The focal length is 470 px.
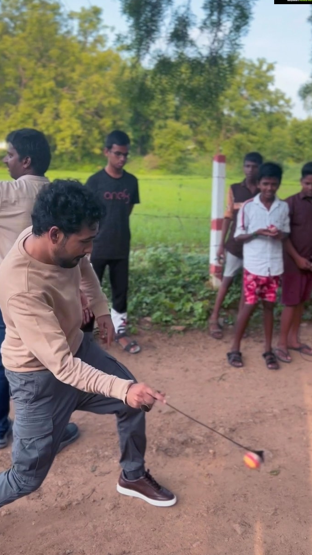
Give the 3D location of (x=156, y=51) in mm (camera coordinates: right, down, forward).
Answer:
(9, -2913, 6152)

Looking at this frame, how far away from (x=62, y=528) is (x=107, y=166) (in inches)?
131

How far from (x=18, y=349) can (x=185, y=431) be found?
184 centimetres

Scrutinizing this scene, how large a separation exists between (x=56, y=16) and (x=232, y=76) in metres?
2.73

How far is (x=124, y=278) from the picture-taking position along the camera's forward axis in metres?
4.98

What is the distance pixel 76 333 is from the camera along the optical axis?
8.09ft

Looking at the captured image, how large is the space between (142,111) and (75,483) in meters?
5.32

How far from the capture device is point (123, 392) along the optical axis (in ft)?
6.64

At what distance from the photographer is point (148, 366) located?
186 inches

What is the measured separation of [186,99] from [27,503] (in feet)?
17.9

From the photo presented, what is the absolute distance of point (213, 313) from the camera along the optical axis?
18.2 ft

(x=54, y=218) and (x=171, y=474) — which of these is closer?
(x=54, y=218)

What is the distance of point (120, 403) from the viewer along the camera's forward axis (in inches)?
101

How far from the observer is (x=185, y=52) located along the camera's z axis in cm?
613

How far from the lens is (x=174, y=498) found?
111 inches

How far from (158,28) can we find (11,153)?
12.3 ft

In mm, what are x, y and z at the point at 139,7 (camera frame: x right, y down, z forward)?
(-196, -3230, 5720)

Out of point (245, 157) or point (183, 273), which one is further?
point (183, 273)

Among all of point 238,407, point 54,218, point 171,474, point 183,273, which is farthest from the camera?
point 183,273

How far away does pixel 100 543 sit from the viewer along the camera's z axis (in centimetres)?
253

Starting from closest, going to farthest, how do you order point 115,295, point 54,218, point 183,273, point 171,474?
point 54,218, point 171,474, point 115,295, point 183,273

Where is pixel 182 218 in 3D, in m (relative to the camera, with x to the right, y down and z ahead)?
(0.40, -0.89, 7.19)

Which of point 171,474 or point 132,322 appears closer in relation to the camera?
point 171,474
